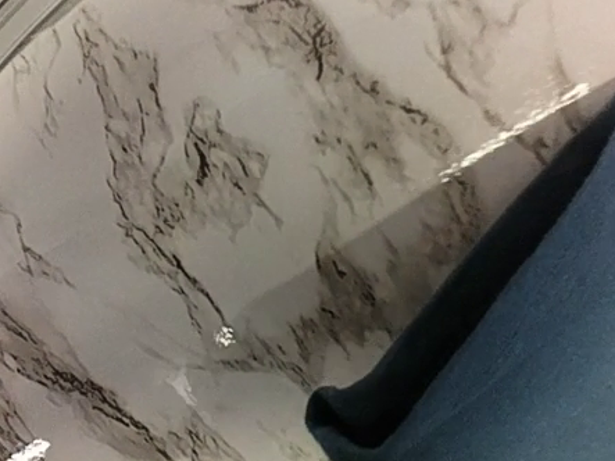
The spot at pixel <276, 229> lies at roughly 0.116 m from the camera.
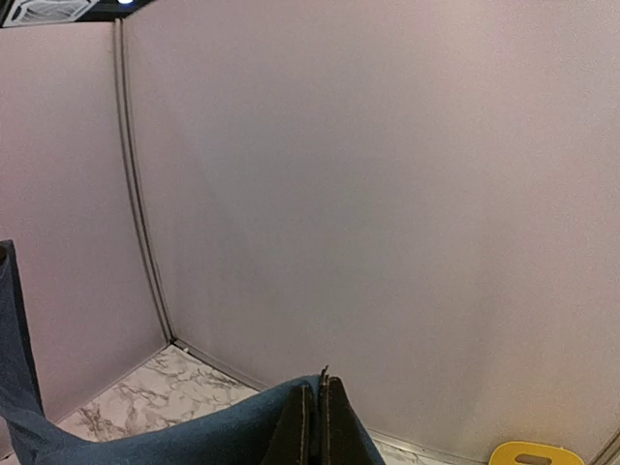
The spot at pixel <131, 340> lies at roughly 0.870 m from the camera.
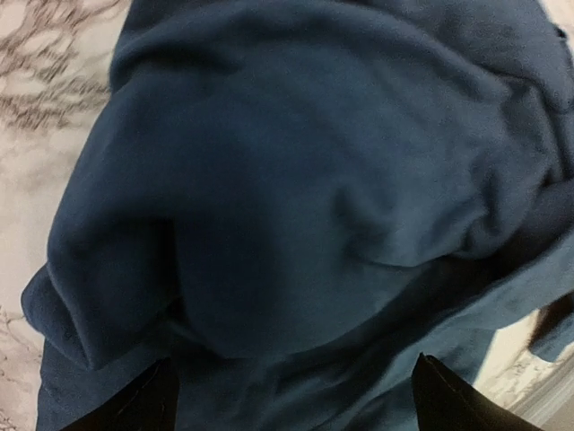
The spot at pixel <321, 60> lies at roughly 0.123 m from the camera.
